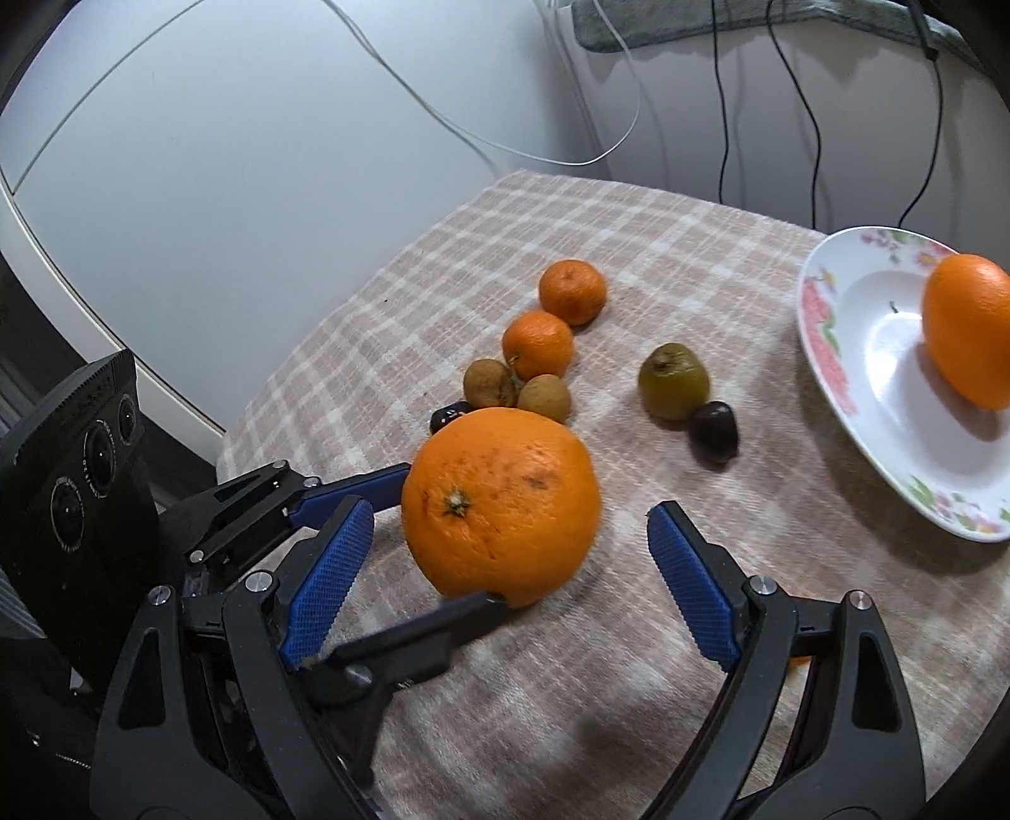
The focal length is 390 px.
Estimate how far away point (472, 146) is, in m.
0.382
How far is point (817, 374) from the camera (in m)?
0.109
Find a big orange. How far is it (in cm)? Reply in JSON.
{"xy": [499, 505], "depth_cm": 11.0}
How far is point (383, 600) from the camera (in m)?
0.157
